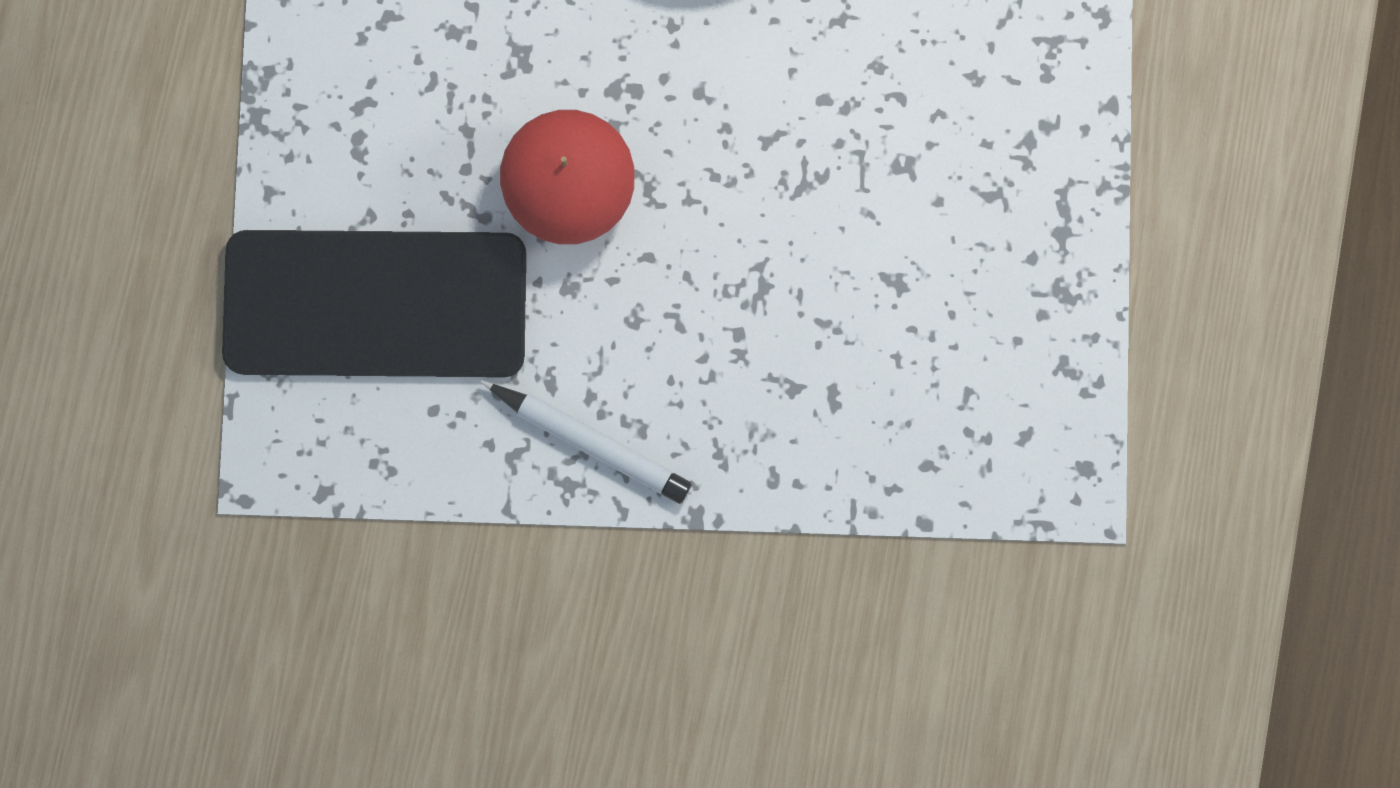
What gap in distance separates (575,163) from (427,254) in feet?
0.317

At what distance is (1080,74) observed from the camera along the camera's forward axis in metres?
1.277

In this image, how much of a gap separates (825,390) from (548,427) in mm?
137

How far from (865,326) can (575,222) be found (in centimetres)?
15.5

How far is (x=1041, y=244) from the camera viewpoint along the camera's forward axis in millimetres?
1267

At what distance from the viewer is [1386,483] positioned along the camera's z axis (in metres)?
2.099

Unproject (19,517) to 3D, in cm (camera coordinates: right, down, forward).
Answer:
(-33.1, 6.0, 124.9)

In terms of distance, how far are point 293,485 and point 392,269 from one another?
116 millimetres

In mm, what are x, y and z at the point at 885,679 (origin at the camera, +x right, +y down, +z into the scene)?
(90, 138, 1242)

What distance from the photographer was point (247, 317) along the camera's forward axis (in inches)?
49.26

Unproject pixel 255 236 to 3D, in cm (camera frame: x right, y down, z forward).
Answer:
(-21.7, -7.7, 125.6)

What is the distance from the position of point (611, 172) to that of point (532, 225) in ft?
0.151

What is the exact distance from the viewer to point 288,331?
1.250 metres

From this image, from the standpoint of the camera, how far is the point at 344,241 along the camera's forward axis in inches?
49.45

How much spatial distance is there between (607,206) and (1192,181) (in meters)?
0.293

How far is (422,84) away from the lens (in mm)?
1275

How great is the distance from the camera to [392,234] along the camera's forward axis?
125.7 centimetres

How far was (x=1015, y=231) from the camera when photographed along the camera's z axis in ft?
4.158
